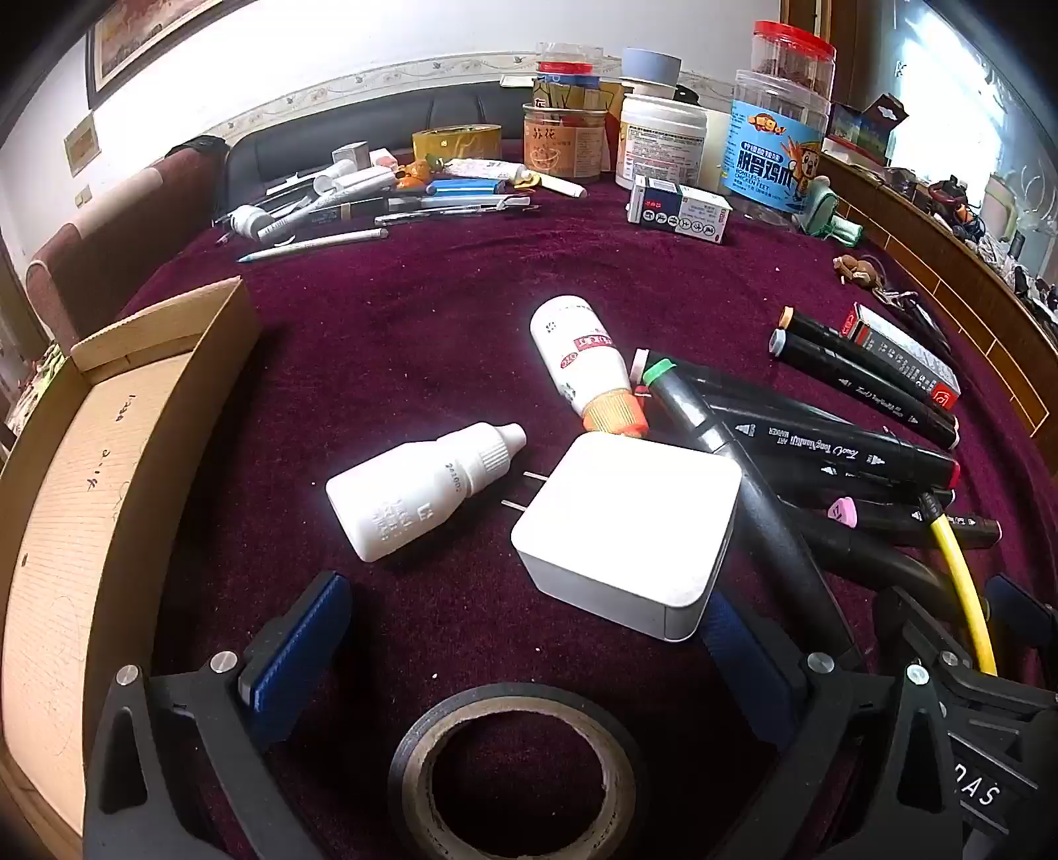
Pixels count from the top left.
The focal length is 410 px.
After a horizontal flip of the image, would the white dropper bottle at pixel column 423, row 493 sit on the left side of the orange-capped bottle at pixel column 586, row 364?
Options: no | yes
no
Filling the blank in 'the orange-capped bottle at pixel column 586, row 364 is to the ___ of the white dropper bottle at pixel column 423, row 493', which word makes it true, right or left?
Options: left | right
right
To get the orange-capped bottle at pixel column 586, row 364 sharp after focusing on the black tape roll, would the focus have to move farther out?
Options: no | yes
yes
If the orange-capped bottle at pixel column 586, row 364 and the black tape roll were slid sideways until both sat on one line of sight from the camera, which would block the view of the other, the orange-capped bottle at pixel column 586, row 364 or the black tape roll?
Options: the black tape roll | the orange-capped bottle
the black tape roll
